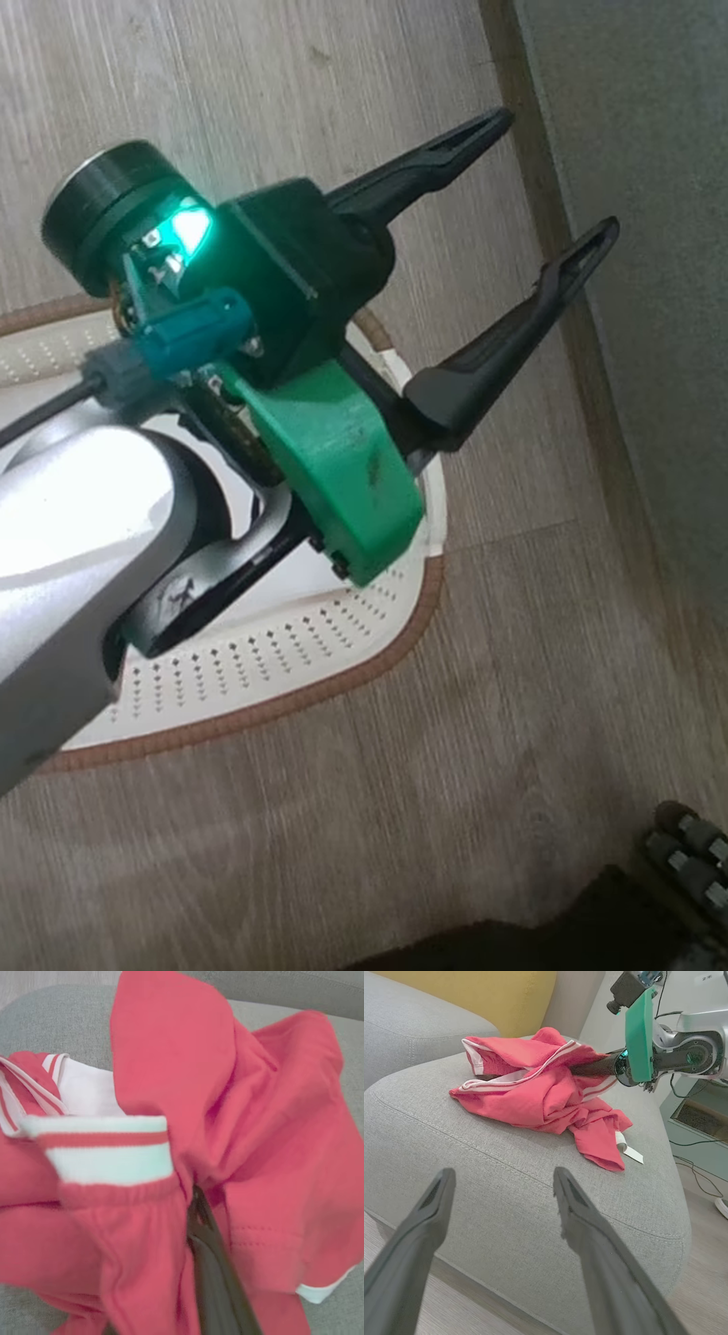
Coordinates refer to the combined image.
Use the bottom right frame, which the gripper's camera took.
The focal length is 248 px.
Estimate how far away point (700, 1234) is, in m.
0.842
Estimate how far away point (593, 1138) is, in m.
0.346
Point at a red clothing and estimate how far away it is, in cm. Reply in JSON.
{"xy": [537, 1092], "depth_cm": 31.9}
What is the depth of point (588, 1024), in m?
1.330
